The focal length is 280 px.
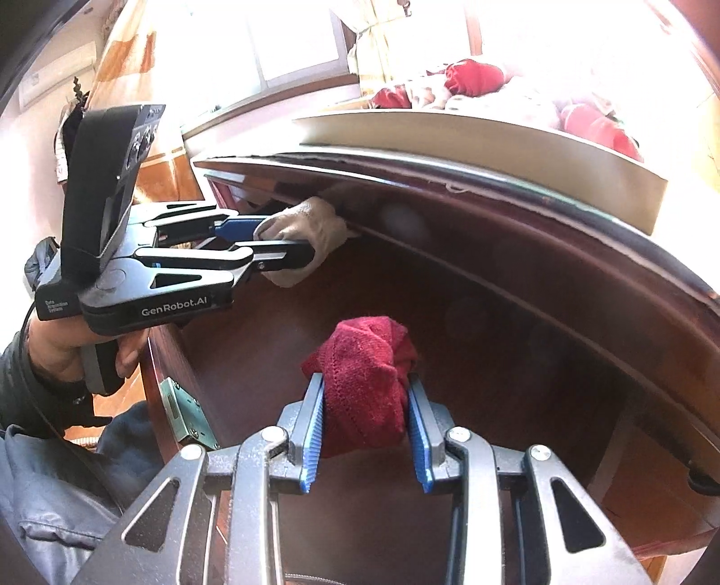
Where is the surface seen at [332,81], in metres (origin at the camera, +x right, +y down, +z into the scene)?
(-0.132, -1.116, 0.991)

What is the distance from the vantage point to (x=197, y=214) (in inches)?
7.37

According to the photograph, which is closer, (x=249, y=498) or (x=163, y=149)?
(x=249, y=498)

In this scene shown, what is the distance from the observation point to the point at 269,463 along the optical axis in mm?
70

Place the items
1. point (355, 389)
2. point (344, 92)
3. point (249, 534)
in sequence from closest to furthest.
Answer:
1. point (249, 534)
2. point (355, 389)
3. point (344, 92)

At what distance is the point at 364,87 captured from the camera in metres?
0.929

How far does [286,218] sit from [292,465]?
16.9cm

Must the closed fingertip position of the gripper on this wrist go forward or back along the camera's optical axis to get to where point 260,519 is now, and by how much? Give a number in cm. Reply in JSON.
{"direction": "back", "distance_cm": 8.3}

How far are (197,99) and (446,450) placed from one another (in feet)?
7.941

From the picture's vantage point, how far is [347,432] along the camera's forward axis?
4.04 inches

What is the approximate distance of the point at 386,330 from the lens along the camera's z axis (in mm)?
125

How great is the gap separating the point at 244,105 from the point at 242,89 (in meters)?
0.237

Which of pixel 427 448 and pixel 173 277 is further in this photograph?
pixel 173 277

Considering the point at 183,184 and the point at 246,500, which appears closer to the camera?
the point at 246,500

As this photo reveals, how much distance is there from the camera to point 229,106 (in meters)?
1.268

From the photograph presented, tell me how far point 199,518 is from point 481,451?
82 millimetres

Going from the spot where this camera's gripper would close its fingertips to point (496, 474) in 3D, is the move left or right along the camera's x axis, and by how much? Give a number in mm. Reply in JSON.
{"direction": "right", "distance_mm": 35}

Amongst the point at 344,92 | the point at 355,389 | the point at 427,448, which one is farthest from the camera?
the point at 344,92

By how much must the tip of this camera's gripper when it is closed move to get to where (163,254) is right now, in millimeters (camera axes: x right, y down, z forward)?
(-116, -70, 1)

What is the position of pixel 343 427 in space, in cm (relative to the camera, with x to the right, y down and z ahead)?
(-0.6, 4.5, 10.3)

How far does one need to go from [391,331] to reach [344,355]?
2.4 cm

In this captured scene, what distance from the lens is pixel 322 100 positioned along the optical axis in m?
1.085

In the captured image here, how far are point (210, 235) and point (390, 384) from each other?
7.45 inches

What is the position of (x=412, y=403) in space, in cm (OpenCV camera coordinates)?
(2.0, 3.5, 10.2)

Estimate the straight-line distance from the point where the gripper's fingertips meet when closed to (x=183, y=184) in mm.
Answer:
2112

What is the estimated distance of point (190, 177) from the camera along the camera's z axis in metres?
1.580

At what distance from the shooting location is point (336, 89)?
3.353 feet
